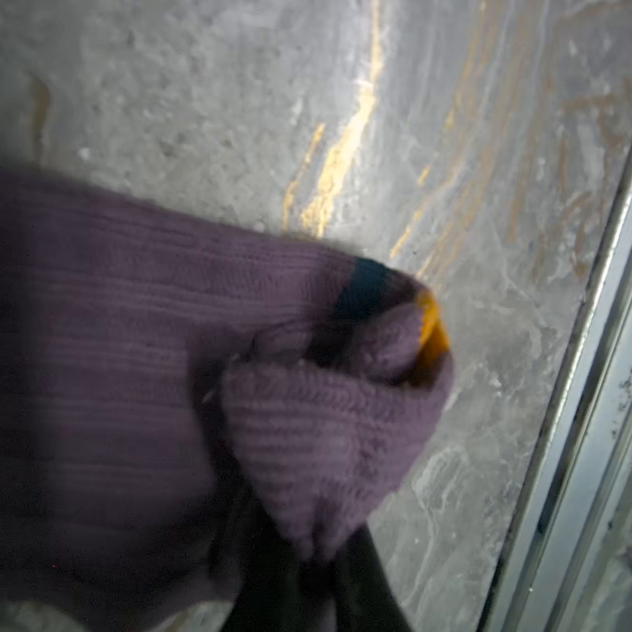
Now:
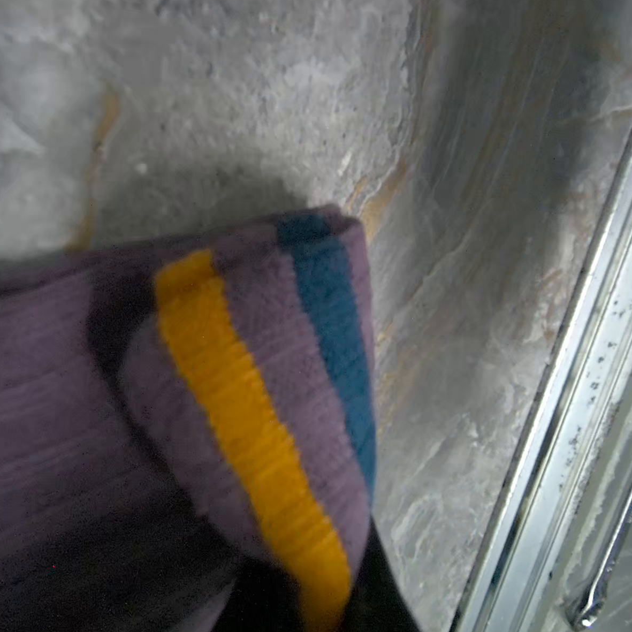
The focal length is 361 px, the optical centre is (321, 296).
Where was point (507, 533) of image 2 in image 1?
[549, 482]
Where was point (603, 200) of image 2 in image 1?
out of view
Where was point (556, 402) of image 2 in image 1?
[598, 343]
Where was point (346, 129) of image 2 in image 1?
[292, 73]
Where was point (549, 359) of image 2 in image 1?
[585, 296]
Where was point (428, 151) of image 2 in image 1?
[395, 80]
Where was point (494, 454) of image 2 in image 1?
[525, 402]
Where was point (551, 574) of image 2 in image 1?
[610, 524]
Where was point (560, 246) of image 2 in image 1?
[585, 164]
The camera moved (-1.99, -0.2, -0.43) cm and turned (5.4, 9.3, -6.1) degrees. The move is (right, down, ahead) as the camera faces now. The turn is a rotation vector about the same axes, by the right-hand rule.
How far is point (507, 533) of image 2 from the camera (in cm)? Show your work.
In image 1: (549, 482)
Lens distortion: small, but non-square pixels can throw off triangulation
Depth ~ 15.1 cm
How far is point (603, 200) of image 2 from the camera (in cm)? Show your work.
In image 1: out of view, so can't triangulate
Depth ~ 12.5 cm
